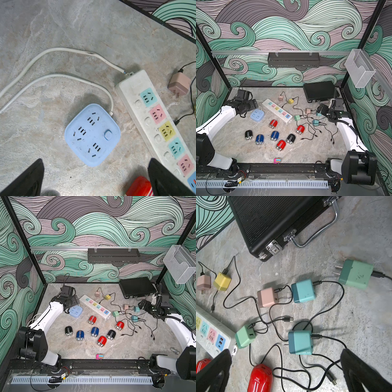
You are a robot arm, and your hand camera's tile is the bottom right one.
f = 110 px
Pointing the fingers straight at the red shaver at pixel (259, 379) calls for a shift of 5cm left and 18cm down.
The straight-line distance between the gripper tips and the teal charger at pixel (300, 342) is 13cm.
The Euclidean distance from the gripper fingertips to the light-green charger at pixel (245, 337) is 21cm.
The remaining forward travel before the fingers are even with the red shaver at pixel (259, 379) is 7cm.
